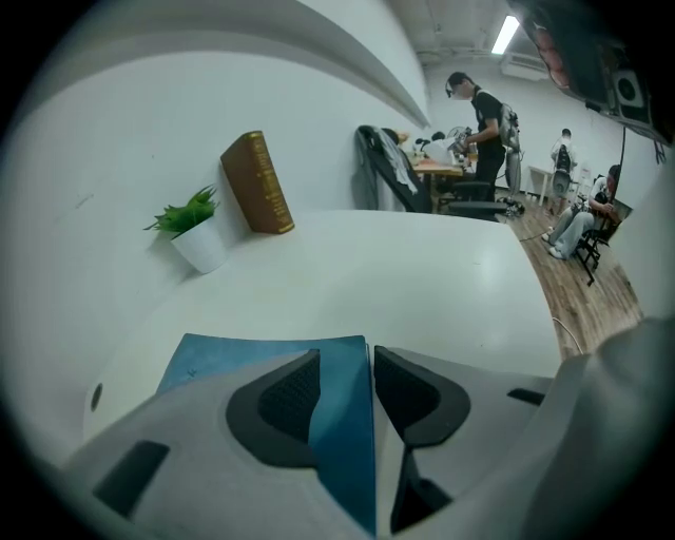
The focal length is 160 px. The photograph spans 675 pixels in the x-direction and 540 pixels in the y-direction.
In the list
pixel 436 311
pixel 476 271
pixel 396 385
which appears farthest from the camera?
pixel 476 271

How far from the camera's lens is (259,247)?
33.0 centimetres

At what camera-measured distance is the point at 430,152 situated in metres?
1.686

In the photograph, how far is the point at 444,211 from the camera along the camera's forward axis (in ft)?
6.999

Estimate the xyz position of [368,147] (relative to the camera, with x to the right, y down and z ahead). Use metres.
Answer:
(0.150, -0.690, 0.752)

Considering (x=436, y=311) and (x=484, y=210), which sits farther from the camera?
(x=484, y=210)

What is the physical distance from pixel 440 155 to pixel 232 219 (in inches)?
95.90

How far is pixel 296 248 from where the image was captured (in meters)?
0.283

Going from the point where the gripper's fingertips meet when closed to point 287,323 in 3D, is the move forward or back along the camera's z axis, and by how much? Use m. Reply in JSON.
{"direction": "forward", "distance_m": 0.046}

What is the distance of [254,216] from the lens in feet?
1.226

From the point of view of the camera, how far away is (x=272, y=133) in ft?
1.280

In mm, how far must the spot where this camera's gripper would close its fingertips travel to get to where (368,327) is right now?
30

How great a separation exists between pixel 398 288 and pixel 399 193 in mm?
756

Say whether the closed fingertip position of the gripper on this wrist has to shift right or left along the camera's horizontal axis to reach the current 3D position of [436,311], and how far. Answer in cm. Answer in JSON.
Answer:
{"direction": "right", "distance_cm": 7.8}

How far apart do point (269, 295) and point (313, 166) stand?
0.589 m

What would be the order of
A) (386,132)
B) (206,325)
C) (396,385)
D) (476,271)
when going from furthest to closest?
(386,132) → (206,325) → (476,271) → (396,385)

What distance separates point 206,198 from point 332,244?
279mm

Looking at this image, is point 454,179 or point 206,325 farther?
point 454,179

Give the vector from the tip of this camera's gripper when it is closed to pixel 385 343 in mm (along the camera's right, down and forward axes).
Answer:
(27, 5, 10)

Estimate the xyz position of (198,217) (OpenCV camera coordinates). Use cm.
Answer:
(-28.3, -10.5, 24.5)

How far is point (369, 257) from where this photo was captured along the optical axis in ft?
0.712

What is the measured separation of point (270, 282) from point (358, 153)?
3.033ft

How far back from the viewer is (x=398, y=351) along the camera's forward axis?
0.097 metres

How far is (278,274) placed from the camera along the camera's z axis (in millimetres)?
228

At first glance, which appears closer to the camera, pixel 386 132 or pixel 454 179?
pixel 386 132

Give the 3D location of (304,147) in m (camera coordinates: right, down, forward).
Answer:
(-0.142, -0.469, 0.506)

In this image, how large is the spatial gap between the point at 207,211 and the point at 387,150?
899mm
